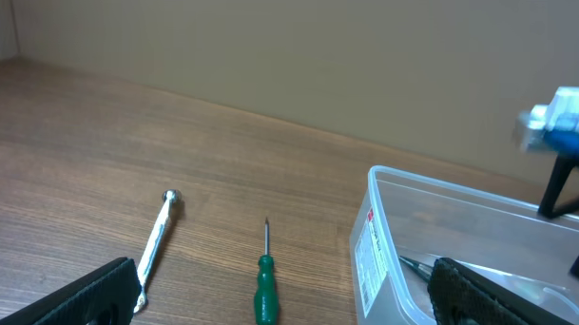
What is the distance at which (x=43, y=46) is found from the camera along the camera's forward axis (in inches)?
22.51

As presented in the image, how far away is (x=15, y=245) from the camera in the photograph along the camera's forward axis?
260 millimetres

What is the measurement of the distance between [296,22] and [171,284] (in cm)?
44.7

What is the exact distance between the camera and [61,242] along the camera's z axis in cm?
27.2

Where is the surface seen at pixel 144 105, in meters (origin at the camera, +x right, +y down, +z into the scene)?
(-0.249, -0.099, 0.529)

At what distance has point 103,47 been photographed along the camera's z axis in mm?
565

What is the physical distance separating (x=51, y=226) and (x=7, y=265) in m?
0.046

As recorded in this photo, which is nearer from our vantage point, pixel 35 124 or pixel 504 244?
pixel 504 244

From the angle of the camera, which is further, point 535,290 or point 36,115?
point 36,115

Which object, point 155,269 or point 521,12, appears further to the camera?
point 521,12

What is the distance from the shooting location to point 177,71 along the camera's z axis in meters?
0.580

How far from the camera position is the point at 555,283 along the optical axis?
37.9 centimetres

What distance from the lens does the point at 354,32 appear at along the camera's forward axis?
52.7 cm

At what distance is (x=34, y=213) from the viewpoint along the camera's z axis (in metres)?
0.291

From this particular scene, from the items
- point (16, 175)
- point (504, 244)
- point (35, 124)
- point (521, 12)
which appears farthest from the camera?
point (521, 12)

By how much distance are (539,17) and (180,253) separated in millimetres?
633

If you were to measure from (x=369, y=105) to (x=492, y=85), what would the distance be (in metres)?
0.219

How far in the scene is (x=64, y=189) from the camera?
1.067 feet

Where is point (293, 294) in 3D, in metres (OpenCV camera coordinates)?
(0.004, 0.122, 0.286)

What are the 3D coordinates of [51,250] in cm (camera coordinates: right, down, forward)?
(-20.6, 7.6, 26.4)

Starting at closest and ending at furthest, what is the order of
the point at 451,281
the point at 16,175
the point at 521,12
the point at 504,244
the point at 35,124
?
the point at 451,281 < the point at 16,175 < the point at 504,244 < the point at 35,124 < the point at 521,12

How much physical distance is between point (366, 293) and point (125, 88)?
53.6 centimetres

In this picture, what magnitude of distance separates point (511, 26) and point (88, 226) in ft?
2.167
